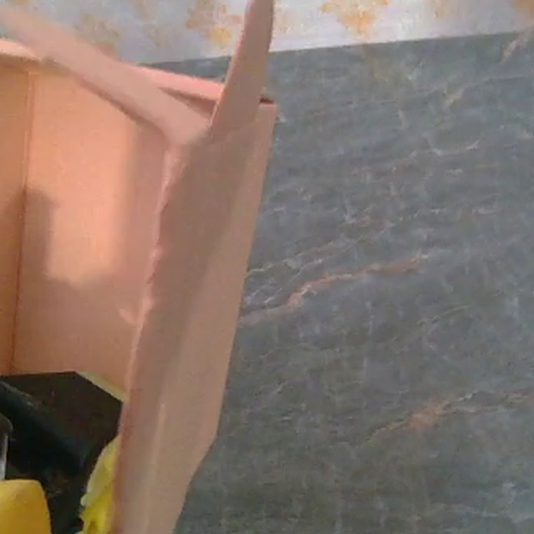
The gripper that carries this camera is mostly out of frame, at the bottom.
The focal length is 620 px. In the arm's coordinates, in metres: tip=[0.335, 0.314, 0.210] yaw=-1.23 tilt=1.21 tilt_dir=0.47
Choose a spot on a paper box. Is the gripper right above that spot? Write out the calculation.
Paper box: pixel (114, 173)
Spot straight below the gripper: below the picture
Gap right in the picture ≈ -0.088 m
Gap up in the picture ≈ 0.149 m
Picture right, in the arm's axes = (cos(yaw), sin(yaw)) = (cos(-1.23), sin(-1.23)) = (0.334, -0.942)
Picture up, in the arm's axes = (-sin(yaw), cos(yaw)) = (0.942, 0.334)
Move = gap right * picture right + gap up * picture up = -0.088 * (0.334, -0.942) + 0.149 * (0.942, 0.334) = (0.111, 0.133) m
New position = tip + move = (0.335, 0.314) + (0.111, 0.133) = (0.446, 0.447) m
Length of the move = sqrt(0.111^2 + 0.133^2) = 0.173 m
Lined up (within 0.02 m)? 0.173 >= 0.02, so no
